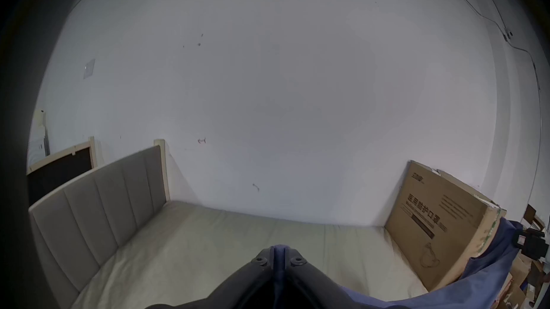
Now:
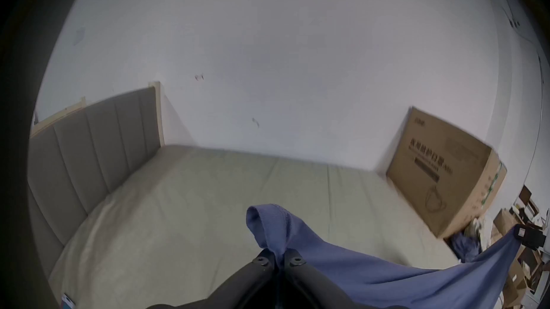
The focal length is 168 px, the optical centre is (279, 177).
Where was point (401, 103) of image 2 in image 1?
[399, 158]
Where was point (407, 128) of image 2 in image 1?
[405, 183]
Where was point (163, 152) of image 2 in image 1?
[169, 209]
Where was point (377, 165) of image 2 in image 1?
[375, 220]
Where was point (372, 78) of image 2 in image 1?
[370, 138]
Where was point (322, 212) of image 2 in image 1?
hidden
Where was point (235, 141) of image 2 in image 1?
[236, 202]
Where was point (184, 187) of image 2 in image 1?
[189, 252]
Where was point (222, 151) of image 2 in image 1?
[224, 211]
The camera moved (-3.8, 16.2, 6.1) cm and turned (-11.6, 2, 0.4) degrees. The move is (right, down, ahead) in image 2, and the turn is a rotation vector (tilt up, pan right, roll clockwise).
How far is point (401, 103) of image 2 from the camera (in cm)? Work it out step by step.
Same point in image 1: (399, 158)
Lens distortion: too large to triangulate
Depth by eye ≈ 79.2 cm
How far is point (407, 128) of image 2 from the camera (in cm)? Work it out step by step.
Same point in image 1: (405, 183)
Lens distortion: too large to triangulate
Depth by eye ≈ 83.9 cm
